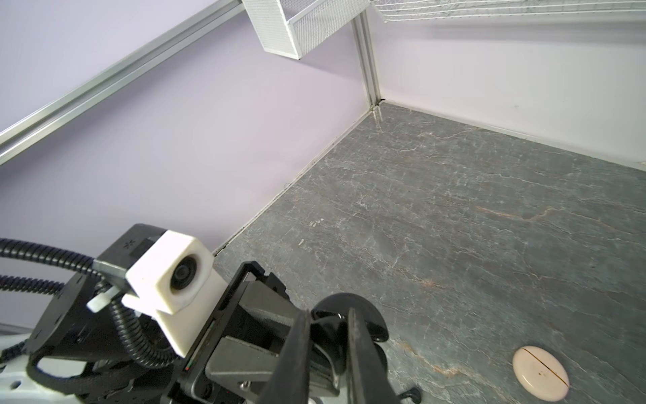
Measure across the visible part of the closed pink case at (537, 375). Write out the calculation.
True span ≈ 5.0 cm
Endpoints: (525, 389), (555, 358)
Span in the image = √((555 - 525)² + (389 - 358)²) = 43 px
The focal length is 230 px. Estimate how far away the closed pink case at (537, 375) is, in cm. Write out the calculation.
Distance = focal length × true span / span in the image = 230 × 5.0 / 43 = 26.7 cm
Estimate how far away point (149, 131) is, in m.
0.452
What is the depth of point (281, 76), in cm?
56.9
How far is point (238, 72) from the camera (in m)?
0.508
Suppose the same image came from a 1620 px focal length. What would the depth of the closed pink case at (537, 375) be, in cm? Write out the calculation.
Distance = focal length × true span / span in the image = 1620 × 5.0 / 43 = 188.4 cm
